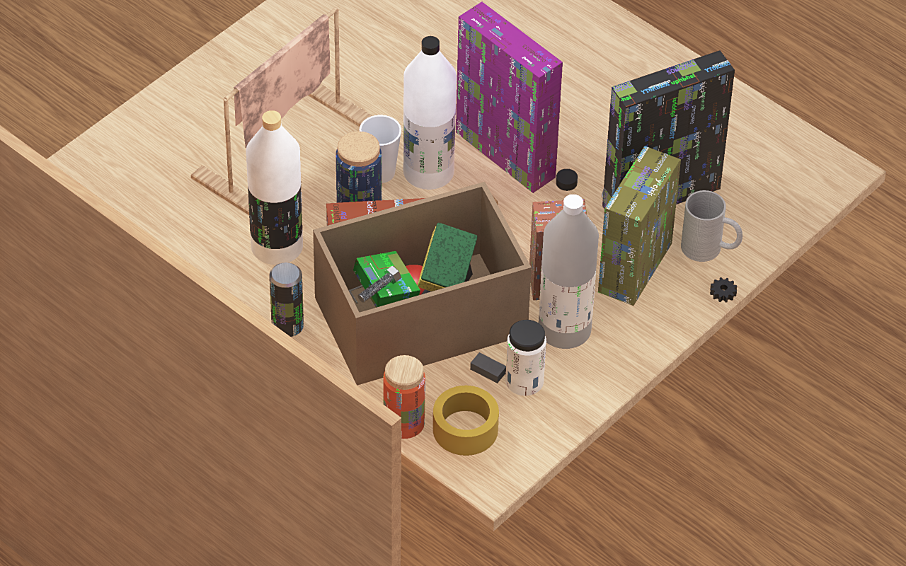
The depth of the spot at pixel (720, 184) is 5.21 m.
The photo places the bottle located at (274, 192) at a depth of 4.96 m.
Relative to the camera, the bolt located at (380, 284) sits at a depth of 4.89 m.
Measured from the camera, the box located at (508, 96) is 5.10 m away.
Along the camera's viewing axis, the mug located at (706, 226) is 5.05 m out.
